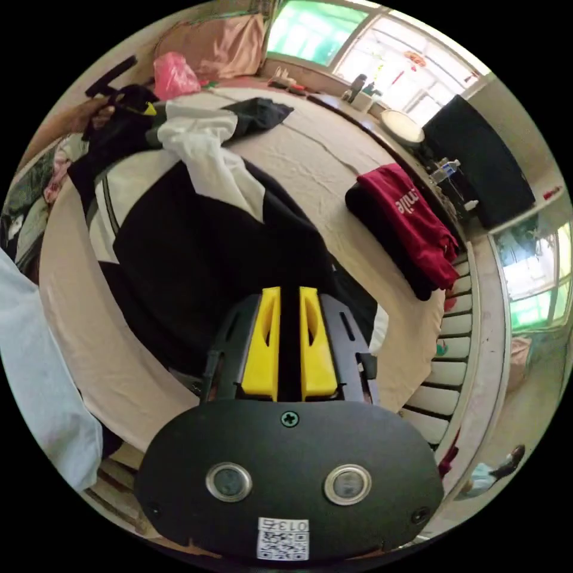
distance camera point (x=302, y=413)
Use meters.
0.05 m from the camera.

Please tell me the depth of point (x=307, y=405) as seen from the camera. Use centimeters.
Estimated at 5 cm.

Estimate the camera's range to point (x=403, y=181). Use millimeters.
Close to 315 mm.

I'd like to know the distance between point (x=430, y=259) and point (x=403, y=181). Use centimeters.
Roughly 22 cm.

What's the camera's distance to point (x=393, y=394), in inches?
It's about 11 in away.

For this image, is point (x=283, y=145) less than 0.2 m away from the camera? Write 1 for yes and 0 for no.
0

